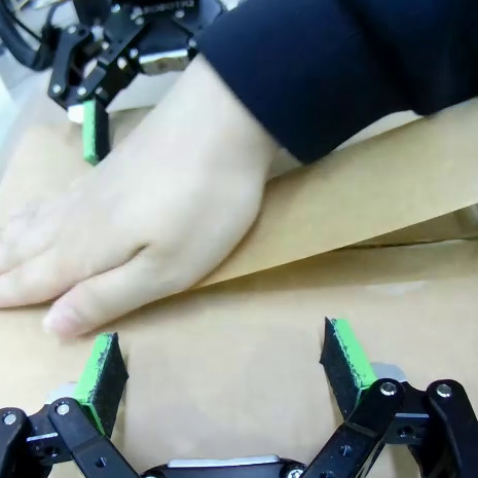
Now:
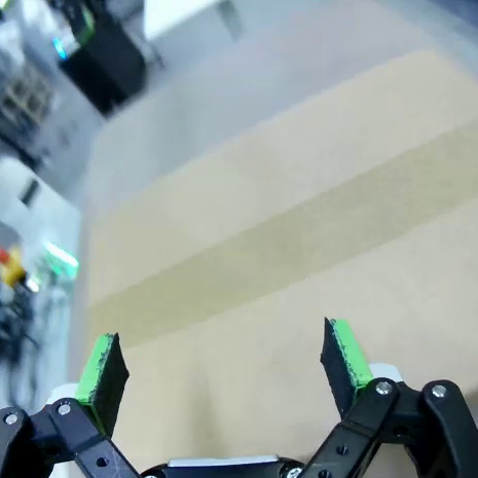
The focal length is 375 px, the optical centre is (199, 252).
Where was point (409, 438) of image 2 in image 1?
on the gripper
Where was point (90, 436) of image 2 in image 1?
on the gripper
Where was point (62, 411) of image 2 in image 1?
on the gripper
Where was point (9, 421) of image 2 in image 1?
on the gripper
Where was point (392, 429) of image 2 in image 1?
on the gripper
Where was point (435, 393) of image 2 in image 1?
on the gripper
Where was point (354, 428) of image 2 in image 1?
on the gripper
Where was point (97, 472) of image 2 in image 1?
on the gripper
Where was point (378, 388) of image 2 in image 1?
on the gripper
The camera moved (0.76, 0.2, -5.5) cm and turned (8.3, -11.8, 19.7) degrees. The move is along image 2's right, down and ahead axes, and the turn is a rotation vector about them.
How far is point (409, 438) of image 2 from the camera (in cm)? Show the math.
In image 1: it moves with the camera, so can't triangulate
Depth ~ 9.0 cm
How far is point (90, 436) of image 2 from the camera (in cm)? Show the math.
In image 1: it moves with the camera, so can't triangulate
Depth ~ 8.8 cm
